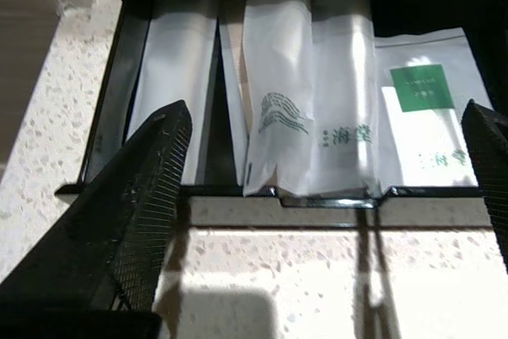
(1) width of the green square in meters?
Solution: Somewhere near 0.027 m.
